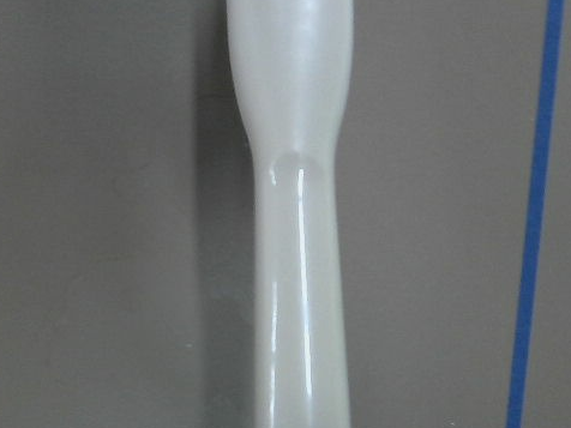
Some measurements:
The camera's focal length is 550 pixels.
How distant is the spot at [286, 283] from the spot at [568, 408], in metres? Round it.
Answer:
0.30m
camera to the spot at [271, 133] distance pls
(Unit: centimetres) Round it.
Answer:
17cm
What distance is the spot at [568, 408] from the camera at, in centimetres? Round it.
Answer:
37cm
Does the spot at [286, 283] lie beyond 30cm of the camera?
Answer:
no
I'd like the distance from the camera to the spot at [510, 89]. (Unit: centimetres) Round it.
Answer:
33cm
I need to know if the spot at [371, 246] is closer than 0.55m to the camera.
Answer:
yes
